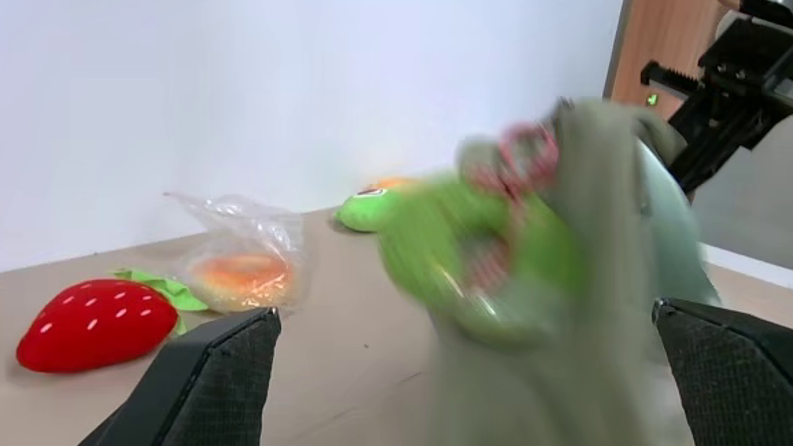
Question: Could you tell me whether the red strawberry toy would fit into a gap 1 inch wide?
a) No
b) Yes
Answer: a) No

Question: Is the green plush keychain farther from the camera than the red strawberry toy, or is it the other way around?
a) the green plush keychain
b) the red strawberry toy
Answer: b) the red strawberry toy

